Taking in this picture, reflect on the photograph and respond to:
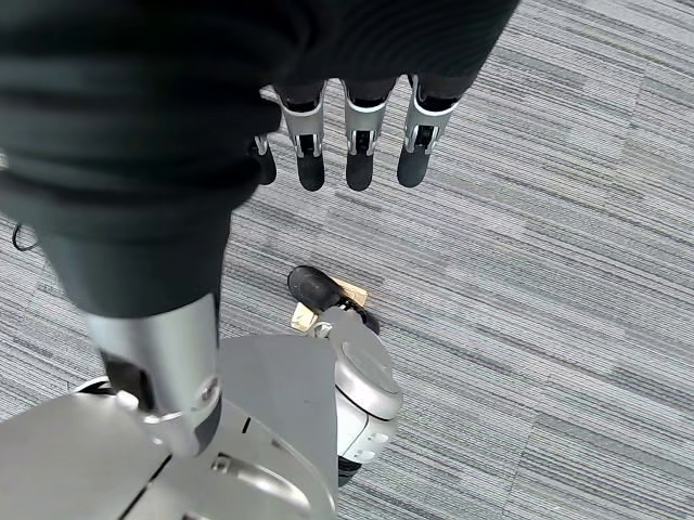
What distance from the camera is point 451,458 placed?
0.592m

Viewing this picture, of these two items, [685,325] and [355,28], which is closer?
[355,28]

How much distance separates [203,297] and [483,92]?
701 millimetres

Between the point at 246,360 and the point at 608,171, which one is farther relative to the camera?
the point at 608,171

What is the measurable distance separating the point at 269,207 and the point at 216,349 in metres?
0.556

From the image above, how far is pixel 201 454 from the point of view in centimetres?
11.2

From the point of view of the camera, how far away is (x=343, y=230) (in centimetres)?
61.2

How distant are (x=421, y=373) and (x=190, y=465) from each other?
1.782 feet

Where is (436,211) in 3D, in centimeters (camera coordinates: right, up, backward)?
(18.8, 11.4, -60.7)

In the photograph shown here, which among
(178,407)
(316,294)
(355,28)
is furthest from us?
(316,294)

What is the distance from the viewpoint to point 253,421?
139 mm

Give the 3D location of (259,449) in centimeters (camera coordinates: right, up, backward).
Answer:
(-2.7, -6.5, -12.9)

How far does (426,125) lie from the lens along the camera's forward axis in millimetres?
140

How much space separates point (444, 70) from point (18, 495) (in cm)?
14.2

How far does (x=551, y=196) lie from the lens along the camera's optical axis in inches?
23.60

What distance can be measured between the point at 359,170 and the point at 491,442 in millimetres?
595

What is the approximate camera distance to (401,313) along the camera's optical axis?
0.602m

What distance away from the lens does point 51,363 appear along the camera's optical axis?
62.6cm

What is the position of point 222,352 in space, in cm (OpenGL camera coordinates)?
(-5.2, -3.7, -16.5)

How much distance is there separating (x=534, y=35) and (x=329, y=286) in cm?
58.5

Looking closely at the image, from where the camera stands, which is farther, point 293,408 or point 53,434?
point 293,408

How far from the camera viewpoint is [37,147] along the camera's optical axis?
0.048 m

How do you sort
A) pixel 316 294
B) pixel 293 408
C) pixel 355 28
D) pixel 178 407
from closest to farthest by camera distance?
pixel 355 28
pixel 178 407
pixel 293 408
pixel 316 294
